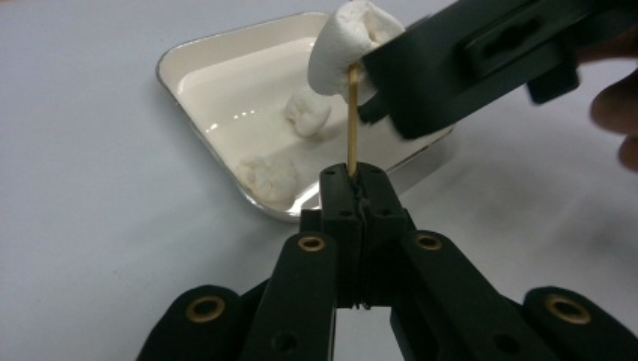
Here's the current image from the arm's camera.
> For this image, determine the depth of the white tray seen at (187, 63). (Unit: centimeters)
21.6 cm
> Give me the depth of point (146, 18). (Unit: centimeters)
25.6 cm
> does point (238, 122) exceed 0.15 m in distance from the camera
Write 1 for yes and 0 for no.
1
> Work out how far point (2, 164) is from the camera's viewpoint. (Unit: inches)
6.5 in
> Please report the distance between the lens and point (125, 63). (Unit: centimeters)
22.3 cm
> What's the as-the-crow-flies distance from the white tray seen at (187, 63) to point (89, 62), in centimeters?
6.7 cm
